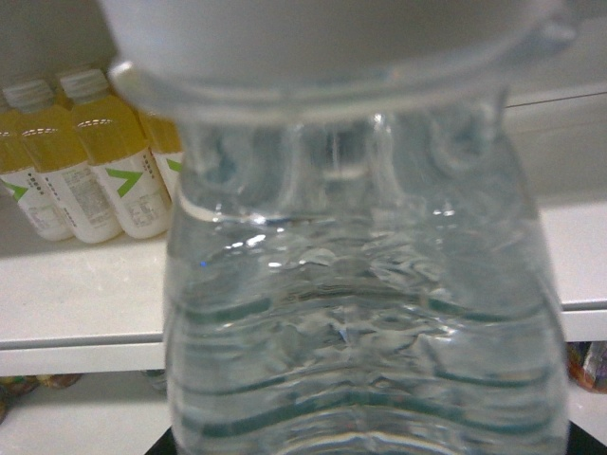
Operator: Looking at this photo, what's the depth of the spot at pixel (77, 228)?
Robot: 17.2in
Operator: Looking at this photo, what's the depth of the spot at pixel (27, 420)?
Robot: 24.8in
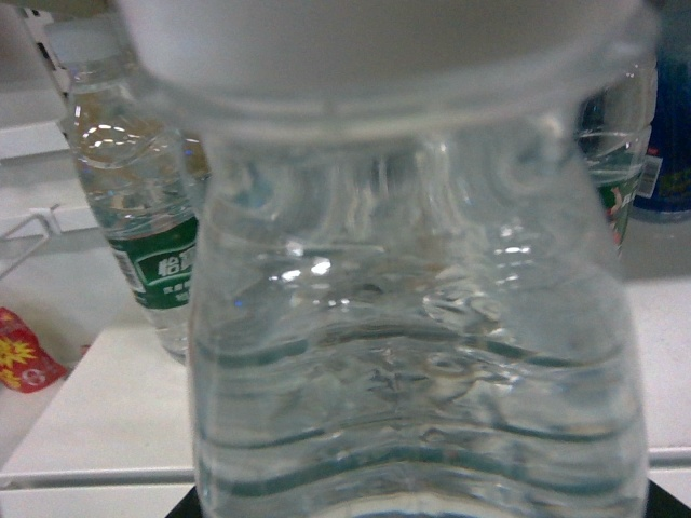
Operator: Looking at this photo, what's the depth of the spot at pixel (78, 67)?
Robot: 8.4in
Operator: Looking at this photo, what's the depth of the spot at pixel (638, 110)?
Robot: 8.5in
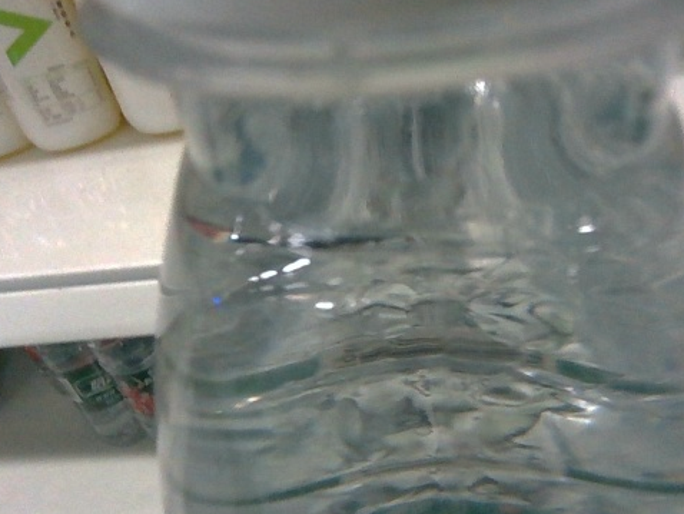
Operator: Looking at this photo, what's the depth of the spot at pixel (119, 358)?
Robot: 18.9in
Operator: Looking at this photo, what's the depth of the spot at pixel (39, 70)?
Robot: 14.6in
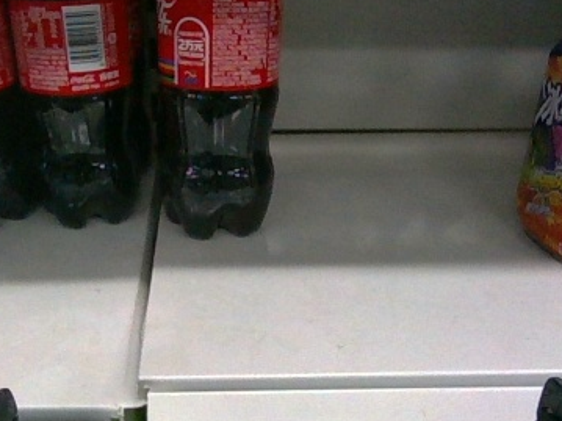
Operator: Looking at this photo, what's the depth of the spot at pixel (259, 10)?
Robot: 14.7in
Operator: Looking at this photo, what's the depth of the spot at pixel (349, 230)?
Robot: 17.4in
